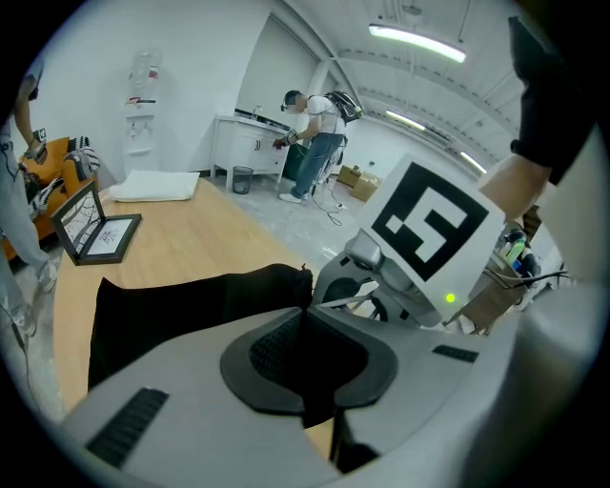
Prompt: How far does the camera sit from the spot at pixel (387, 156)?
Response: 3.57 meters

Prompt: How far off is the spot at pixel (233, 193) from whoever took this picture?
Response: 1.40 meters

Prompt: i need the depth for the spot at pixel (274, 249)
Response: 0.32 meters

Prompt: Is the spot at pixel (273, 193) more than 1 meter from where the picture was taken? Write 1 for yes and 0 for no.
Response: 1

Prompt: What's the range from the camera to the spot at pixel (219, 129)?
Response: 1.20 meters

